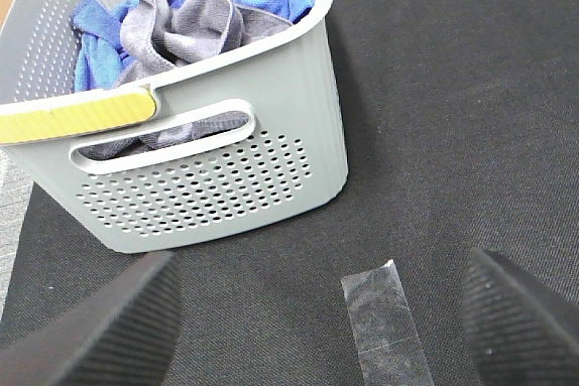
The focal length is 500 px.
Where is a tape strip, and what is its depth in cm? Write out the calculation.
Pixel: (389, 338)
Edges: (358, 358), (419, 338)
Apparent size = √((419 − 358)² + (358 − 338)²) = 64 px
Physical size ≈ 4.6 cm
Depth = focal length × physical size / apparent size = 500 × 4.6 / 64 = 35.9 cm
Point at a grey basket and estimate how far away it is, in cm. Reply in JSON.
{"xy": [212, 178], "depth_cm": 36.5}
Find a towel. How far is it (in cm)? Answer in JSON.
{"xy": [191, 26], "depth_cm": 48.6}
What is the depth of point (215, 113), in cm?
30.6
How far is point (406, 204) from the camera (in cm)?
42.6
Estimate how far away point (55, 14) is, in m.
0.500
